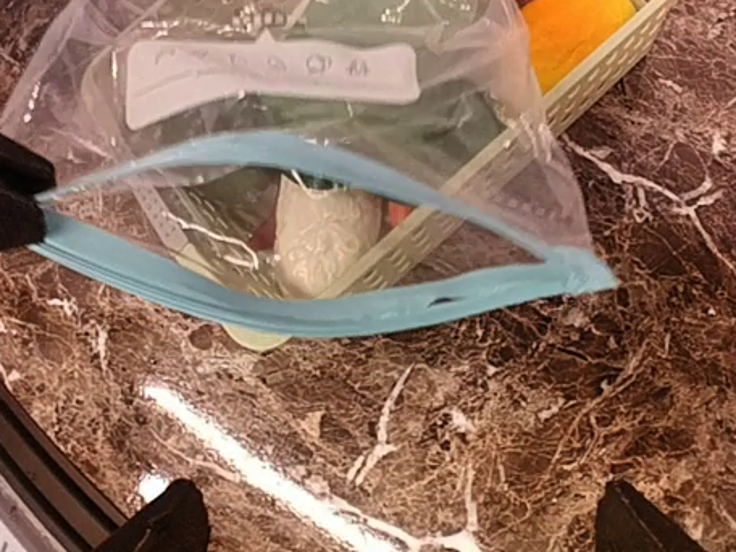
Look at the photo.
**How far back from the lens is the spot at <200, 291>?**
0.153 meters

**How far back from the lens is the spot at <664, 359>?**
0.259 meters

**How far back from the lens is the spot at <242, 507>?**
0.293 meters

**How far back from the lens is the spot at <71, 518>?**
0.315 meters

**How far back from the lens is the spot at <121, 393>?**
0.325 meters

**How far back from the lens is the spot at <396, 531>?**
0.272 meters

